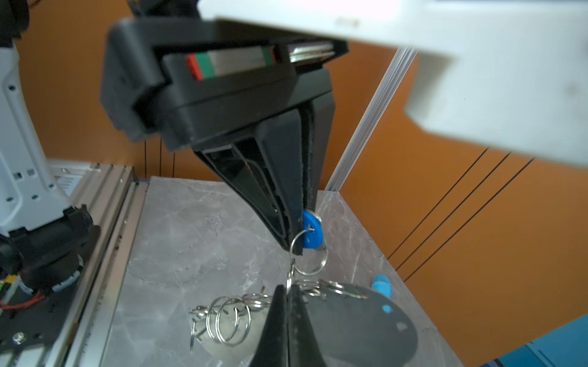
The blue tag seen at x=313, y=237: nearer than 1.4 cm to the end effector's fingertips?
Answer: no
